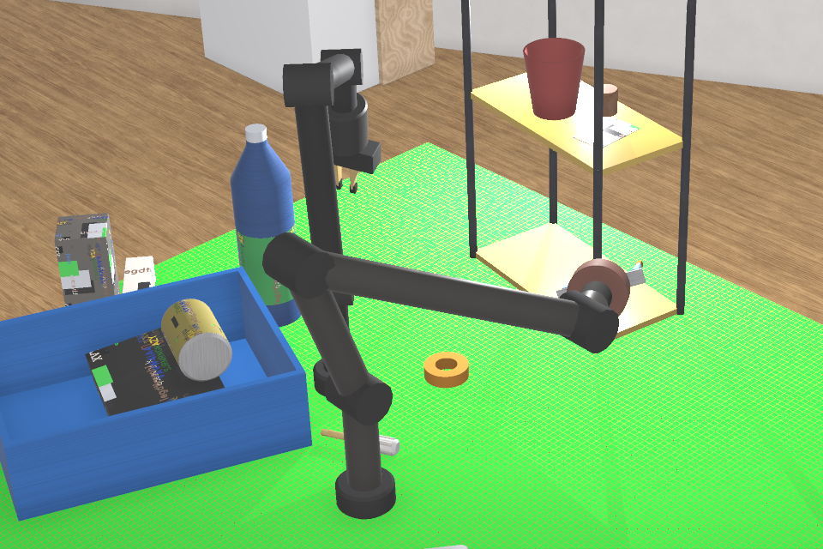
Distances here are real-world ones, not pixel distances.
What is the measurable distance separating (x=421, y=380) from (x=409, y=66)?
9.763 ft

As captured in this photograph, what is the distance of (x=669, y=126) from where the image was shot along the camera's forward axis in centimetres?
511.3

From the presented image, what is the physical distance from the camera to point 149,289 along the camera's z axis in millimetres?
2607

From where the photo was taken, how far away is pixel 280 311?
271.7 centimetres

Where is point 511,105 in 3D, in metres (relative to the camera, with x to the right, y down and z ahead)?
(0.147, -0.248, 2.682)

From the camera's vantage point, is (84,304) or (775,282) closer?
(84,304)

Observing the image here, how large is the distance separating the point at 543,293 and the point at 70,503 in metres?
0.796

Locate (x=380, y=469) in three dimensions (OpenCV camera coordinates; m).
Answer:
(-0.040, 0.249, 2.323)

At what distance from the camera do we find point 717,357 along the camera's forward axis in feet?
8.557

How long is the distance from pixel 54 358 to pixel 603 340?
827 mm

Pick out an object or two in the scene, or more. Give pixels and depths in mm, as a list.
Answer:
- can [196, 340]: 2432 mm
- cup [554, 76]: 2589 mm

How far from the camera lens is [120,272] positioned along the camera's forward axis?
14.963ft

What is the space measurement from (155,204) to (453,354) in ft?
7.822

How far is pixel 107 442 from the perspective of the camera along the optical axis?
2349 millimetres

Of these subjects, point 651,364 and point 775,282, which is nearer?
point 651,364

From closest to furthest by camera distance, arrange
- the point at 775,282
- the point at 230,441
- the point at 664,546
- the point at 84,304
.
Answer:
the point at 664,546
the point at 230,441
the point at 84,304
the point at 775,282

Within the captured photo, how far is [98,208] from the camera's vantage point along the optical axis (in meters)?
4.854

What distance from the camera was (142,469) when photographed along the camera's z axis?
2.389 m
